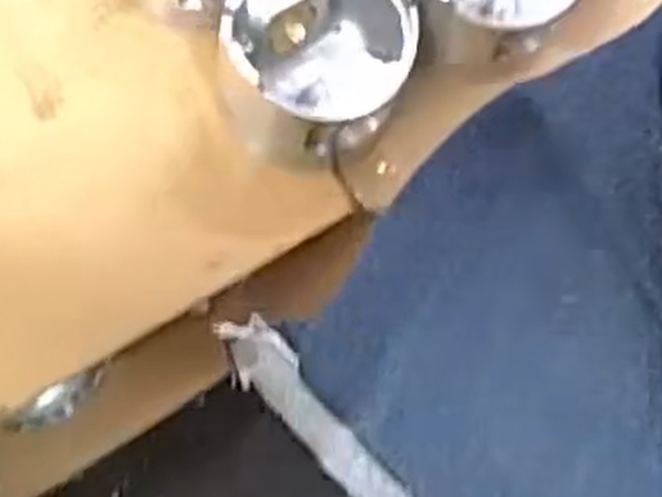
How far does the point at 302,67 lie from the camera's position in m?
0.62

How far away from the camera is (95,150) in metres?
0.63

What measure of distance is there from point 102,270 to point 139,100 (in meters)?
0.12

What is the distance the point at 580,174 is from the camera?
35.2 cm

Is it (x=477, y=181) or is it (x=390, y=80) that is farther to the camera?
(x=390, y=80)

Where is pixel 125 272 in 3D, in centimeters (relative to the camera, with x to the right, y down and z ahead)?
(-12.3, 1.5, 60.2)

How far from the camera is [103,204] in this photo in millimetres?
613

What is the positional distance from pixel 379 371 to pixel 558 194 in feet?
0.28

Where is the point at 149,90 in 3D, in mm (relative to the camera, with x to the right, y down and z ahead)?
(-116, -102, 643)

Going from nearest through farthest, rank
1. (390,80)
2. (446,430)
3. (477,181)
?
(446,430) → (477,181) → (390,80)

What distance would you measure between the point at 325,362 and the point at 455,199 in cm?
8.1

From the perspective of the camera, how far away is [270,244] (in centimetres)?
61.9

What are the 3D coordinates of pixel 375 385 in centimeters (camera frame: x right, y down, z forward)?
(1.4, 4.5, 34.6)

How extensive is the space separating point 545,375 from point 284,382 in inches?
3.83

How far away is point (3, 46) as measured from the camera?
0.64 meters

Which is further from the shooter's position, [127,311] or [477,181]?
[127,311]

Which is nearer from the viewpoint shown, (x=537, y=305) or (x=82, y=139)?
(x=537, y=305)

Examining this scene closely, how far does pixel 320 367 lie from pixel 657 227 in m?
0.12

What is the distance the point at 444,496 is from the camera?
12.78 inches

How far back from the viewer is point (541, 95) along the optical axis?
0.37 m

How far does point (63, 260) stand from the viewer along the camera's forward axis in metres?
0.60

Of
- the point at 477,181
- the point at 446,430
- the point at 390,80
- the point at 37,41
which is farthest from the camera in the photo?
the point at 37,41

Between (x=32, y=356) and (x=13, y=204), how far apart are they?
0.315ft
